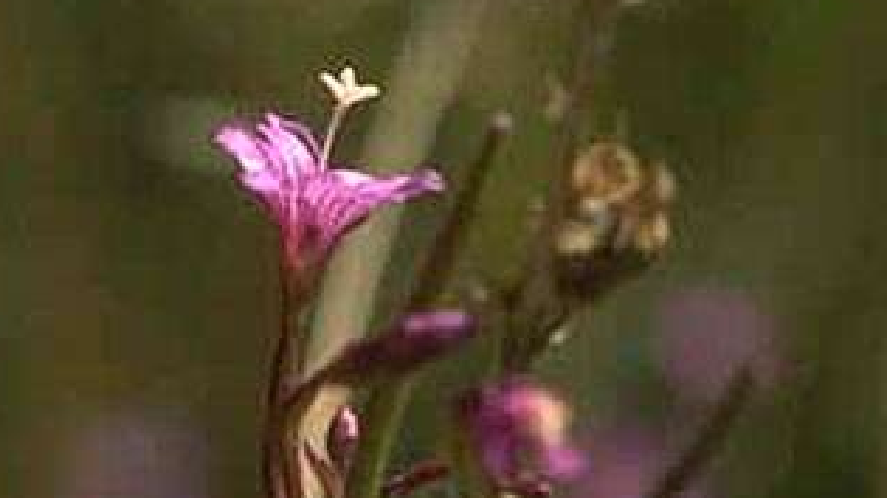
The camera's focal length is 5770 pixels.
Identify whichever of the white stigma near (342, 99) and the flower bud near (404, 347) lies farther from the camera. the white stigma
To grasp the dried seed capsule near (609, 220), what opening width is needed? I'd put it at 0.7 cm.
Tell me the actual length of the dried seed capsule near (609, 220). 1.0 cm or so.
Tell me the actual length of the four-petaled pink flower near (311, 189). I'd guess 1.6 cm.
